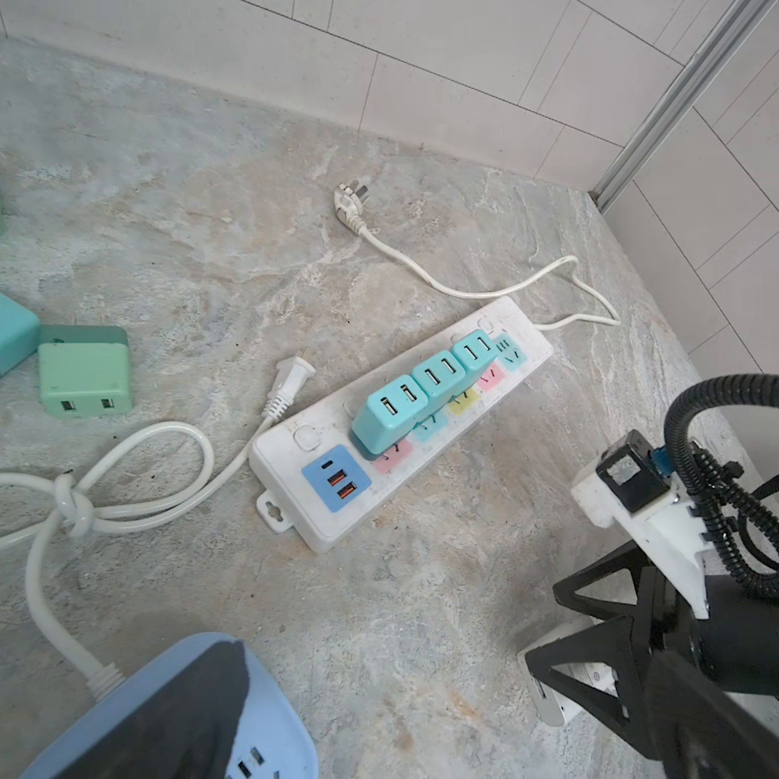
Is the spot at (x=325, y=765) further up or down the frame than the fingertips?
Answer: down
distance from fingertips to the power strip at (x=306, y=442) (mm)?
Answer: 208 millimetres
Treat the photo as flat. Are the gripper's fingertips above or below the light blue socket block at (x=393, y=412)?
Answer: below
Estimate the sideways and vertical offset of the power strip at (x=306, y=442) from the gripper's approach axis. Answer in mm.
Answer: left: 93 millimetres and down: 57 millimetres
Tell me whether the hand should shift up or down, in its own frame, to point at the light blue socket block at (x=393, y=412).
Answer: down
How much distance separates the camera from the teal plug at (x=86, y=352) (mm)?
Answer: 250 millimetres
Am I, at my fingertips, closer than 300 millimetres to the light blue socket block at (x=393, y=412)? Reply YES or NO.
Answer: YES
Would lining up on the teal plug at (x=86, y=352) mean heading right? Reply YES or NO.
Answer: NO
